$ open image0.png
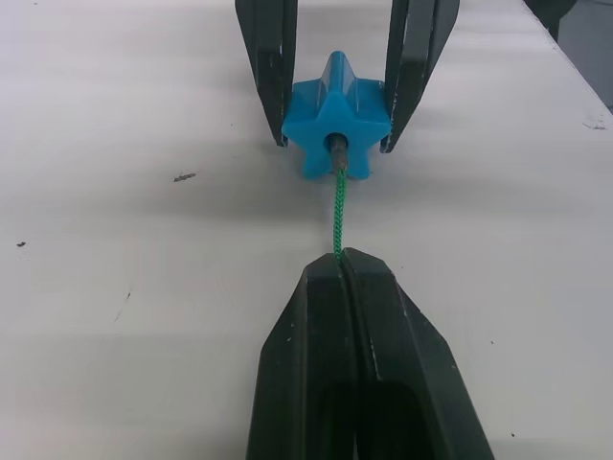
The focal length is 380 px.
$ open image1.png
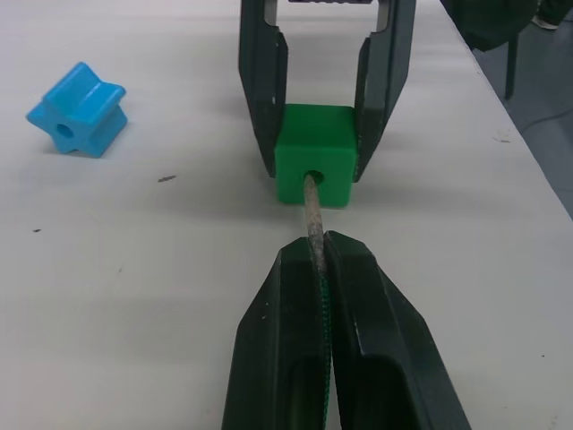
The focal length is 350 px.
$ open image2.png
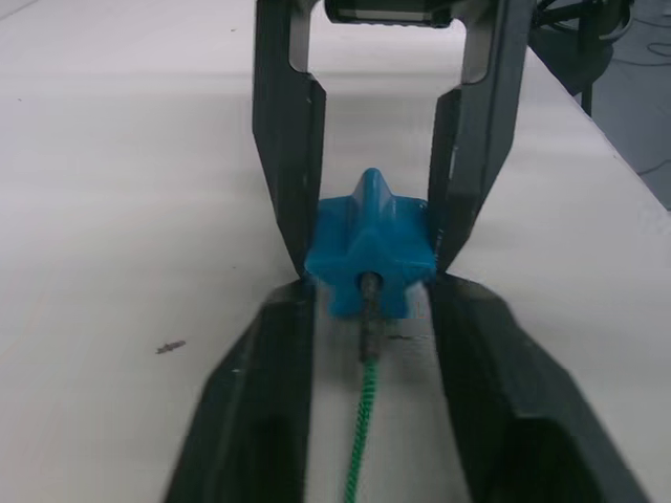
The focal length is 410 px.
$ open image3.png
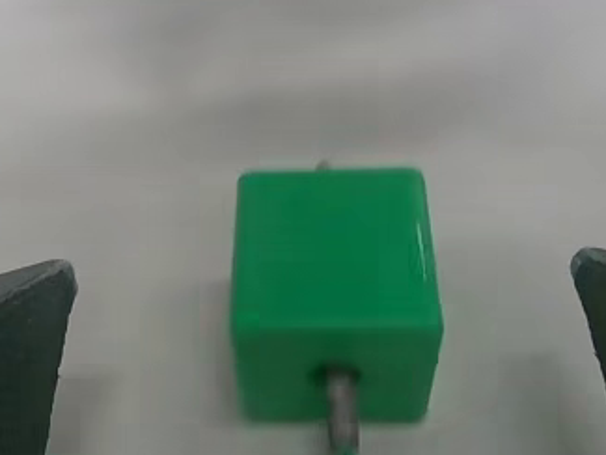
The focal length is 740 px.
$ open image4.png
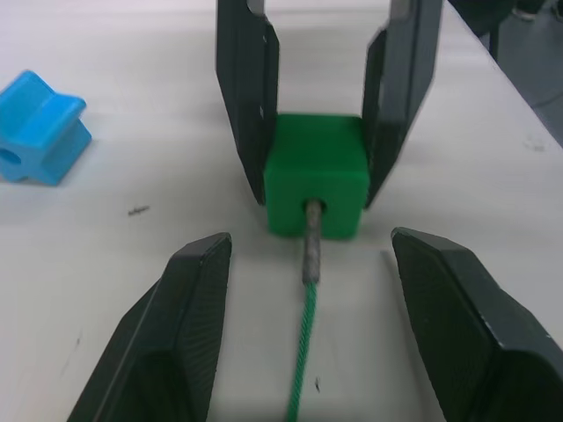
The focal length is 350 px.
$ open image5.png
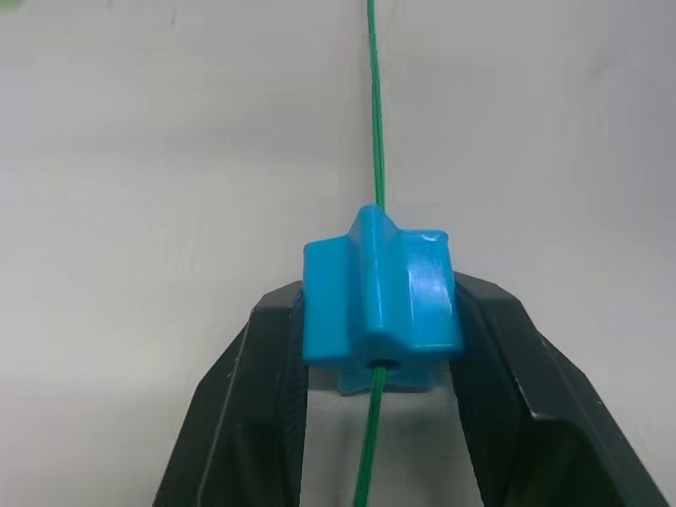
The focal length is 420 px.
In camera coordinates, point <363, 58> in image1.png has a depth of 4.5 inches.
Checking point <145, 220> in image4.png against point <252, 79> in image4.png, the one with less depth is point <252, 79> in image4.png.
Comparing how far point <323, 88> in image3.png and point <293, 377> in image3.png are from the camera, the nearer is point <293, 377> in image3.png.
